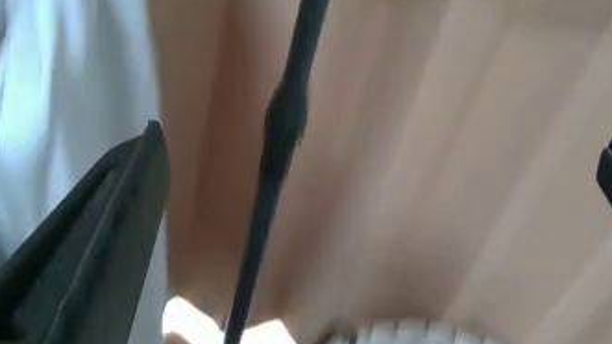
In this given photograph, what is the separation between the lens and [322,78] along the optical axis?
2.752 ft

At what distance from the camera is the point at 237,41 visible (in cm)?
79.0

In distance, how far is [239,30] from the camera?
0.778 m

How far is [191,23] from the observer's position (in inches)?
30.41

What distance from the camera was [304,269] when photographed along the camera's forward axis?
1.129 meters

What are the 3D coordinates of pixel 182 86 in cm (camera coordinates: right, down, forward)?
(-17.1, -11.9, 84.6)

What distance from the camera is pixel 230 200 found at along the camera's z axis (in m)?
1.008

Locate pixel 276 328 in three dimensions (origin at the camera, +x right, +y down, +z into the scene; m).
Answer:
(-0.059, 0.314, 1.210)

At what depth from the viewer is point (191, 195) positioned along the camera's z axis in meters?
1.005

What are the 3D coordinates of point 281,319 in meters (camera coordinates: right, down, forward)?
(-0.049, 0.298, 1.223)

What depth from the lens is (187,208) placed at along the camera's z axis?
102.8 centimetres

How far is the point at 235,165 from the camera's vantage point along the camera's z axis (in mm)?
949
